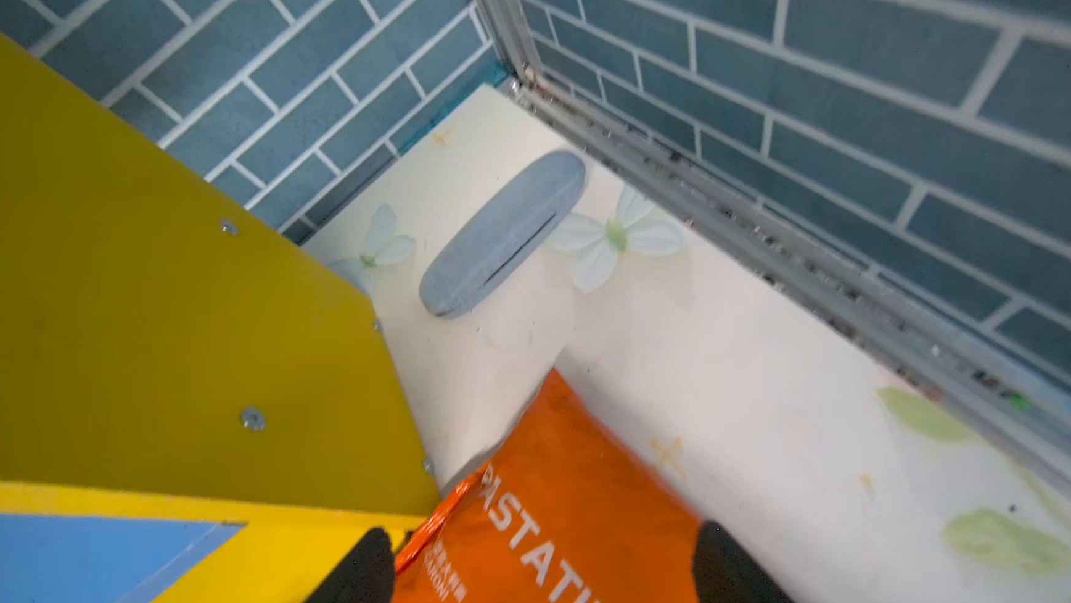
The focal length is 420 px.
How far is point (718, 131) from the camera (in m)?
0.320
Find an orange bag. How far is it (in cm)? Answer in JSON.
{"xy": [545, 566], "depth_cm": 19.8}
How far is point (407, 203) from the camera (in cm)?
41.6
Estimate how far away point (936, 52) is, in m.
0.178
